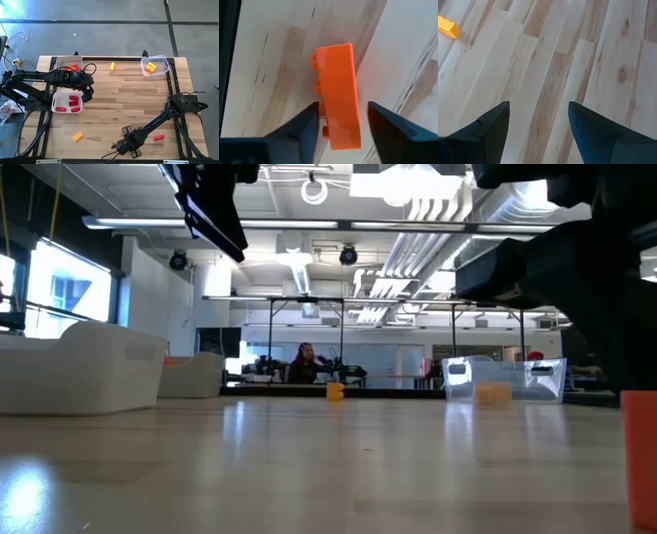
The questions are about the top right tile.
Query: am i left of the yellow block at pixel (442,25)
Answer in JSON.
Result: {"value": false}
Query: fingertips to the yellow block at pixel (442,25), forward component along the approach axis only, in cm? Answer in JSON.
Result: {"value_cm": 24.0}
